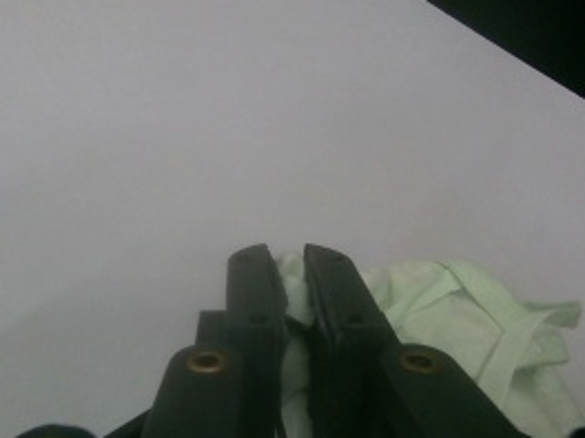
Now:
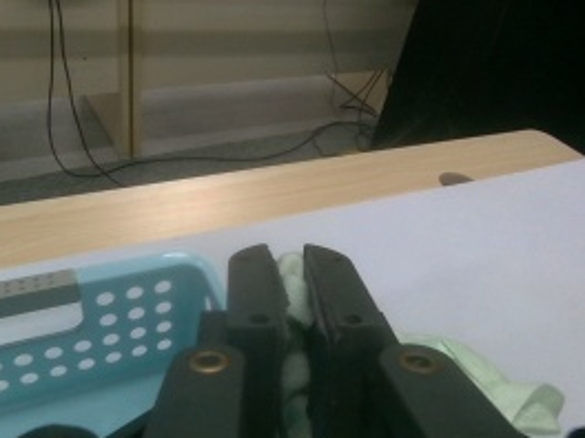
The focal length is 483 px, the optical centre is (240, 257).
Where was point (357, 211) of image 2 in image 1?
out of view
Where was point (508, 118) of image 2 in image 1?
out of view
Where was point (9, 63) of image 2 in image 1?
out of view
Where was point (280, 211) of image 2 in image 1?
out of view
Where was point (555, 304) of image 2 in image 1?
[176, 191]
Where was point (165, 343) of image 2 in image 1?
out of view
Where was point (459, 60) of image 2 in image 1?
out of view
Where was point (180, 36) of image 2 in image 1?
out of view
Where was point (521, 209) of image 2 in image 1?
[166, 21]
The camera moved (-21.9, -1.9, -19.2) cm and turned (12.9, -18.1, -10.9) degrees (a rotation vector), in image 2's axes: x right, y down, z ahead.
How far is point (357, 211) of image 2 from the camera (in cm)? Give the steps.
Match in image 1: out of view, so can't triangulate
Depth by eye ≈ 44.7 cm
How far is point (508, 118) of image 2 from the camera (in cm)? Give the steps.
Match in image 1: out of view, so can't triangulate
Depth by eye ≈ 132.5 cm
